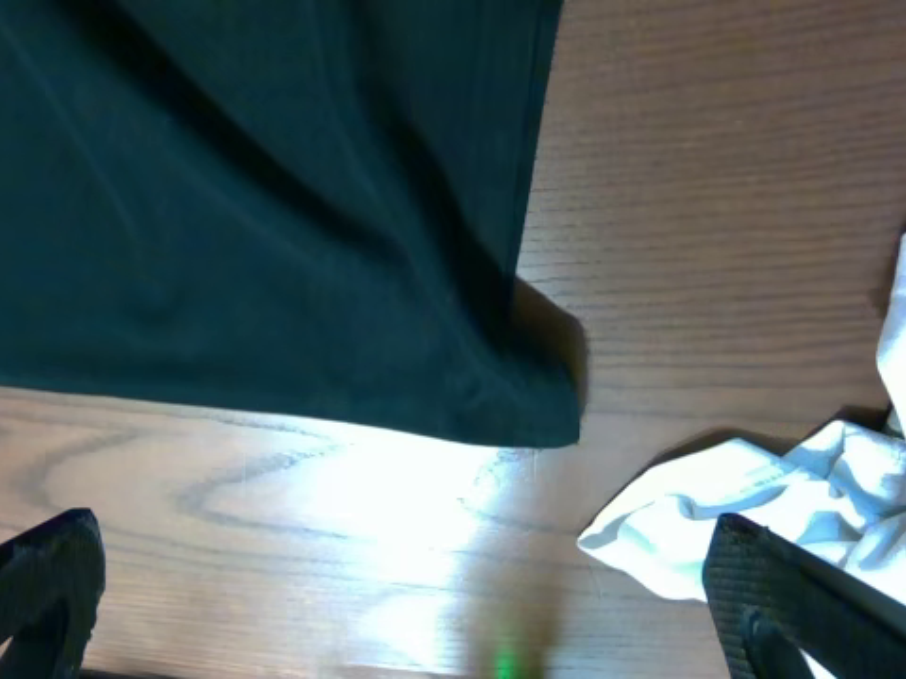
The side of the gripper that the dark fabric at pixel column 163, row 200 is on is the left.
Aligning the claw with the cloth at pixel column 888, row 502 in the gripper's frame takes 18.1cm right and 7.9cm down.
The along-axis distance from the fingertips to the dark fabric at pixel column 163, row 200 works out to 17.2cm.
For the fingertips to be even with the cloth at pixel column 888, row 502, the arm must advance 11.0cm.
